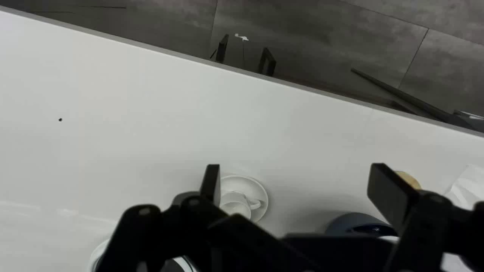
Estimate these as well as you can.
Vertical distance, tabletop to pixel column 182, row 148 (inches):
0.0
